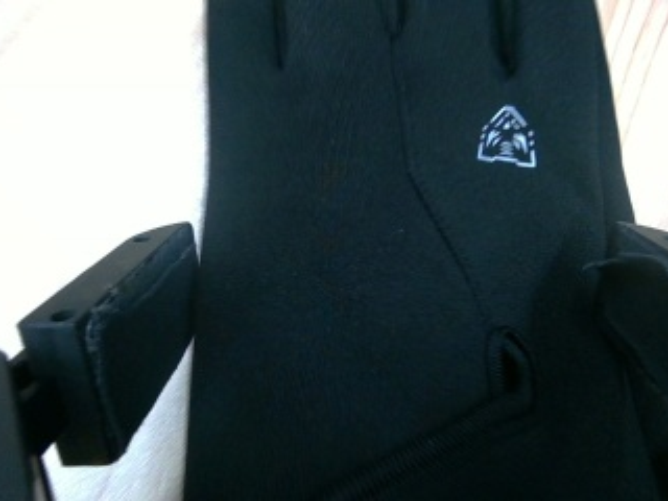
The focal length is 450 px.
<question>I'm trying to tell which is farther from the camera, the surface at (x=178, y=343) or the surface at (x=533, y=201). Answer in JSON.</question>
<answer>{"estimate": "surface at (x=533, y=201)"}</answer>
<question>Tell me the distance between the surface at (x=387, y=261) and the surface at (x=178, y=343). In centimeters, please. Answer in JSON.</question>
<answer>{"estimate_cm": 4.6}</answer>
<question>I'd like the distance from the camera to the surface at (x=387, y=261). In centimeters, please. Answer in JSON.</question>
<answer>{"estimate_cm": 10.1}</answer>
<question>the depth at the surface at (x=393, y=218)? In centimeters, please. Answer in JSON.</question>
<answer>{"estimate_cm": 10.5}</answer>
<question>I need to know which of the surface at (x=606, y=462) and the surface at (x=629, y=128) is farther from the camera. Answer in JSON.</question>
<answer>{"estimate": "surface at (x=629, y=128)"}</answer>
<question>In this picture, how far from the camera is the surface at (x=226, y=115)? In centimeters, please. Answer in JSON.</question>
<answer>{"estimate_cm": 11.0}</answer>
